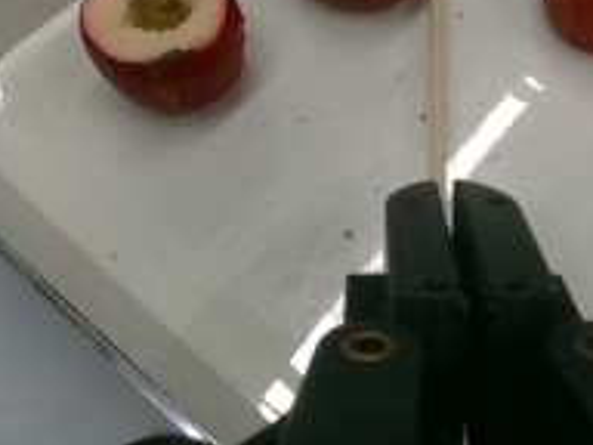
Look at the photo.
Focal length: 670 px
<question>Ranking the point at (186, 369) and the point at (390, 245) by distance from the camera, which comes out farther?</question>
<answer>point at (186, 369)</answer>
<question>how far apart the point at (430, 236) and the point at (359, 193)
(in centimetres) Leave out the unit.</question>
<answer>4.0</answer>
<question>Can you tell how far the point at (273, 390) is from the camera? (in centimetres) Leave out the unit.</question>
<answer>11.3</answer>
<question>Compute the norm of the vector from the point at (273, 390) to the point at (134, 186). (in centimetres) Leave out the unit.</question>
<answer>4.7</answer>
<question>Tell me the distance from the viewpoint to the point at (569, 344). (in centimetres) Leave out the unit.</question>
<answer>6.6</answer>
<question>Does the camera see the point at (430, 236) from a shorter distance than the point at (359, 193)? Yes or no?</question>
<answer>yes</answer>
<question>Is the point at (134, 186) nearer than 7.8 centimetres to the camera or not? Yes or no?</question>
<answer>no</answer>
<question>Estimate how far the point at (390, 245) lies from the point at (186, 369) in the physical scene. (in centimetres) Leave out the unit.</question>
<answer>4.5</answer>
